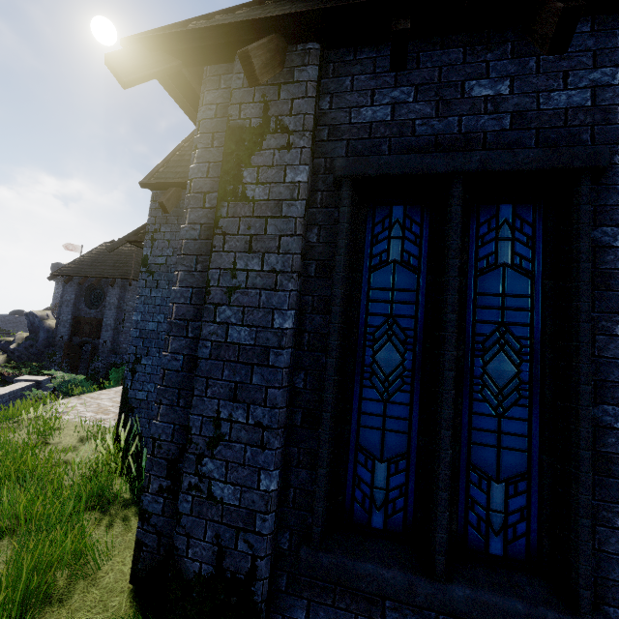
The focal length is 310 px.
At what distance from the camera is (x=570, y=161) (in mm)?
2668

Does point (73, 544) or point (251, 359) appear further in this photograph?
point (73, 544)

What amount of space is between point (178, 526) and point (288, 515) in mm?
1071

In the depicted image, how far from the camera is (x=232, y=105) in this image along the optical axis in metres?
3.43

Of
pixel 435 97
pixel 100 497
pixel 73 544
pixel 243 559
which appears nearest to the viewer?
pixel 243 559

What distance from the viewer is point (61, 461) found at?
601 centimetres

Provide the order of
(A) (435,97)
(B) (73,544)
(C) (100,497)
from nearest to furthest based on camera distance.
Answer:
1. (A) (435,97)
2. (B) (73,544)
3. (C) (100,497)

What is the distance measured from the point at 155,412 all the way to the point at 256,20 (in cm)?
422

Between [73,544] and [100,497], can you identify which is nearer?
[73,544]

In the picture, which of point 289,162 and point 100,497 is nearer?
point 289,162

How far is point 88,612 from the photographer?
9.68 ft

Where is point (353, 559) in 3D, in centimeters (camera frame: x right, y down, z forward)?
(38, 218, 270)

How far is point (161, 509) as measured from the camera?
3.26 m

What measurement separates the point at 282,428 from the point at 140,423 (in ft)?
16.8

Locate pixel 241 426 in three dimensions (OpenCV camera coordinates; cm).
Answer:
(-65, 112, 297)

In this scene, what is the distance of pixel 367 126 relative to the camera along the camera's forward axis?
10.8 feet

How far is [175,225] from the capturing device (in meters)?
6.98

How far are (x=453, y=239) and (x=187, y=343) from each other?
2916mm

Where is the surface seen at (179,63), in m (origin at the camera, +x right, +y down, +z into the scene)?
(-1.55, -2.93, 3.68)

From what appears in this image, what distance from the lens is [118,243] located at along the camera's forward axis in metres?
7.44

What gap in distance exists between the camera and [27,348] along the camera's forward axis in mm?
21734

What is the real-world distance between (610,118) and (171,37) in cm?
440

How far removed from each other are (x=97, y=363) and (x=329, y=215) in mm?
23472
